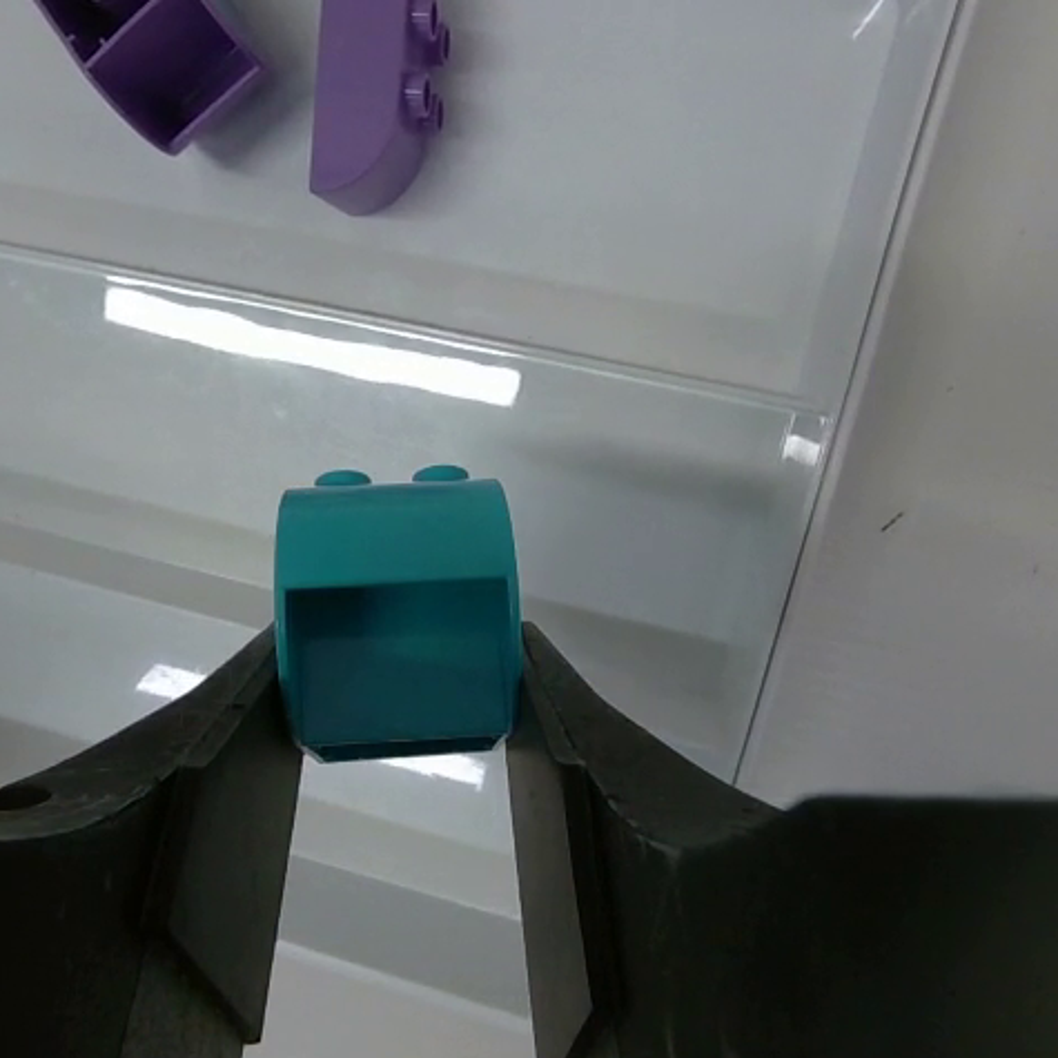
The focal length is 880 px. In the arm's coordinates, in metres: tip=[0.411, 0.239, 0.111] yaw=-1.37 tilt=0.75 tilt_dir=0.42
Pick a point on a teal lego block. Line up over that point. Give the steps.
Teal lego block: pixel (393, 624)
Going straight down, the gripper lands at: (406, 640)
Error right in the image ≈ 0.005 m
Error up in the image ≈ 0.009 m
Image right, in the arm's axes = (cos(yaw), sin(yaw)) = (cos(-1.37), sin(-1.37)) = (0.199, -0.980)
Image up, in the arm's axes = (-sin(yaw), cos(yaw)) = (0.980, 0.199)
Move = error right · image right + error up · image up = 0.005 · (0.199, -0.980) + 0.009 · (0.980, 0.199) = (0.010, -0.003) m
New position = tip + move = (0.411, 0.239) + (0.010, -0.003) = (0.421, 0.236) m
Length of the move = √(0.010² + (-0.003)²) = 0.010 m
Lined up before the move (within 0.02 m)? 0.010 < 0.02, so yes
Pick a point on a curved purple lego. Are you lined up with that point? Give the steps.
Curved purple lego: pixel (384, 112)
Going straight down, the gripper lands at: (406, 640)
Error right in the image ≈ -0.018 m
Error up in the image ≈ 0.103 m
Image right, in the arm's axes = (cos(yaw), sin(yaw)) = (cos(-1.37), sin(-1.37)) = (0.199, -0.980)
Image up, in the arm's axes = (-sin(yaw), cos(yaw)) = (0.980, 0.199)
Move = error right · image right + error up · image up = -0.018 · (0.199, -0.980) + 0.103 · (0.980, 0.199) = (0.097, 0.038) m
New position = tip + move = (0.411, 0.239) + (0.097, 0.038) = (0.508, 0.277) m
Length of the move = √(0.097² + 0.038²) = 0.104 m
Lined up (within 0.02 m)? 0.104 ≥ 0.02, so no
